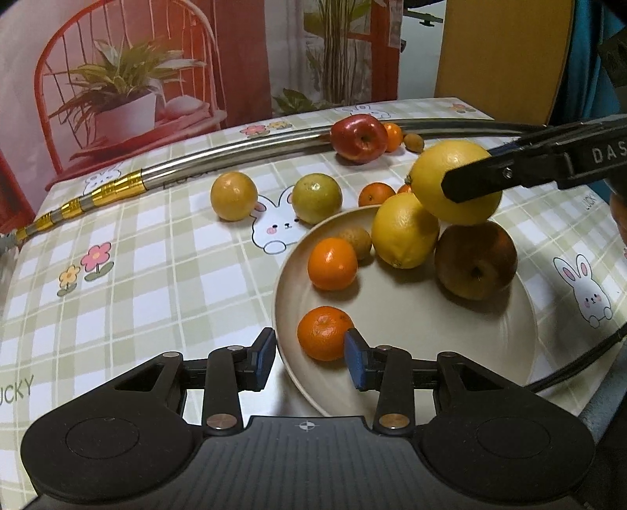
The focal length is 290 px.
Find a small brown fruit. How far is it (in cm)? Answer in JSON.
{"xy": [357, 243], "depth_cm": 21.0}
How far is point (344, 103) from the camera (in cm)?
67.1
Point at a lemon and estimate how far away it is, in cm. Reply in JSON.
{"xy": [404, 232], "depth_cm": 18.9}
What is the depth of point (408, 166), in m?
0.330
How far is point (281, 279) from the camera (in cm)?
19.0
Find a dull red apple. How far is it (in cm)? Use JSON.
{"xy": [476, 265], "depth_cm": 17.2}
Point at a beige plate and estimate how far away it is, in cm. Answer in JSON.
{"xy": [284, 275], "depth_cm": 19.3}
